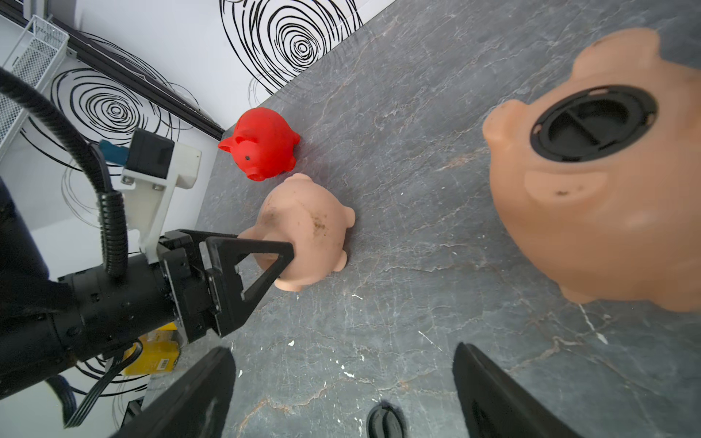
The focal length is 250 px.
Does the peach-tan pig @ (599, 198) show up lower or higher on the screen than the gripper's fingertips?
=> Higher.
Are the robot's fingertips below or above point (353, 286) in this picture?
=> Below.
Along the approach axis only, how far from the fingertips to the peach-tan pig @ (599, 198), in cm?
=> 3.1 centimeters.
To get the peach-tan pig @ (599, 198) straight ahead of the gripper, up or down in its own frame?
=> Up.
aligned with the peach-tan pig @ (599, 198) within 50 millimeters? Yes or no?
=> No.
